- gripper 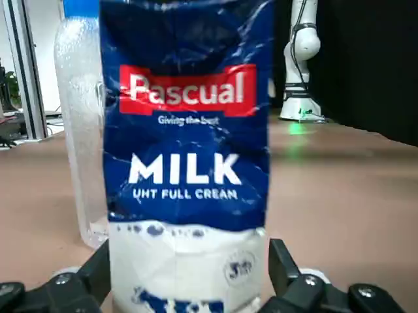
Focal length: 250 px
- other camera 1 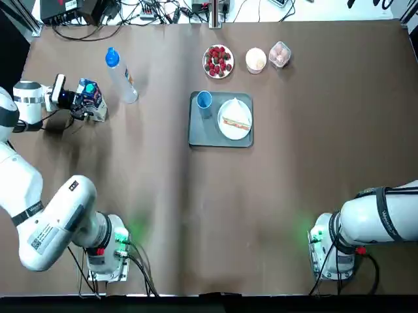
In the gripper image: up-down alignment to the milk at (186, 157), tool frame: up: 60 millimeters
